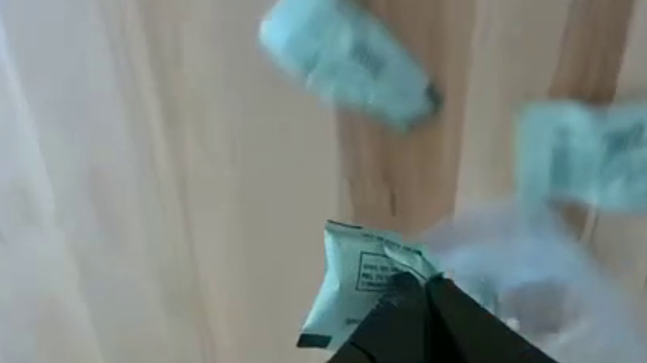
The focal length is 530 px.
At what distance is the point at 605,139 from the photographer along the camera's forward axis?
15.8 centimetres

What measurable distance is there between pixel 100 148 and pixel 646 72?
0.686ft

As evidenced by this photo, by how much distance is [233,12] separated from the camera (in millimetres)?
189

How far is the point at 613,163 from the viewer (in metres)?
0.160

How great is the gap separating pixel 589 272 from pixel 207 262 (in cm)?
15.9

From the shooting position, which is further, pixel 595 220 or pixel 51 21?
pixel 51 21

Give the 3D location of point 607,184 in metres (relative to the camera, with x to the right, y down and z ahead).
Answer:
(0.092, 0.001, 0.163)

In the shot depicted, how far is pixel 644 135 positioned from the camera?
15.4 centimetres

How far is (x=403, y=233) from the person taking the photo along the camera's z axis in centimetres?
20.1

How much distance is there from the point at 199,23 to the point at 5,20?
0.282ft

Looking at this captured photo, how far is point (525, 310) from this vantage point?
194 mm

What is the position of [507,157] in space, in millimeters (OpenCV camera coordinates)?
(63, -8, 175)

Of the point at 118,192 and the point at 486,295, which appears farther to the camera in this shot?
the point at 118,192

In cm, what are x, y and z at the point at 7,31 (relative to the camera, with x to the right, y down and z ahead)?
(-12.4, -5.9, 22.6)

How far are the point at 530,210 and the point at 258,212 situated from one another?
0.107 metres

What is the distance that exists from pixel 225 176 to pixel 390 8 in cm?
9.4

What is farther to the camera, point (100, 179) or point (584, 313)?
point (100, 179)

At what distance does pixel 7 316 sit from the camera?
1.005 ft

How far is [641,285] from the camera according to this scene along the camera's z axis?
176 mm

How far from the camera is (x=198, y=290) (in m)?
0.250

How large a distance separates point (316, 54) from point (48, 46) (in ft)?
0.373

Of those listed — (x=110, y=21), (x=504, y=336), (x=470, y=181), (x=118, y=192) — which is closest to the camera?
(x=504, y=336)

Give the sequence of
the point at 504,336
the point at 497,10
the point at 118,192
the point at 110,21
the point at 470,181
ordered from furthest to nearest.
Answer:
the point at 118,192
the point at 110,21
the point at 470,181
the point at 497,10
the point at 504,336
